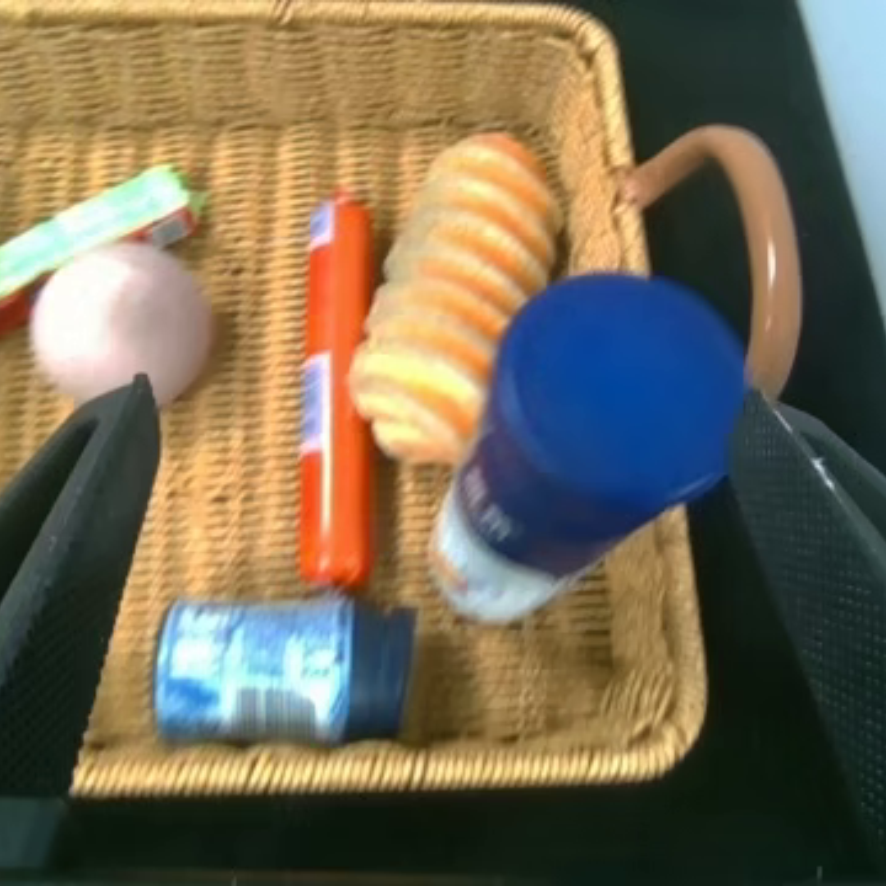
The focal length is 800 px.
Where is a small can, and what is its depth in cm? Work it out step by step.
Location: (276, 673)
Opposite edges: (156, 670), (409, 670)
Apparent span = 409 − 156 = 253 px
True span ≈ 8.1 cm
Distance from the camera = focal length × true span ÷ apparent span = 800 × 8.1 ÷ 253 = 25.6 cm
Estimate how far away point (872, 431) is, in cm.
34.6
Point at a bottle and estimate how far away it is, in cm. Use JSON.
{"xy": [616, 395], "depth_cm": 15.5}
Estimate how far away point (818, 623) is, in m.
0.10
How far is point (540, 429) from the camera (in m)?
0.15
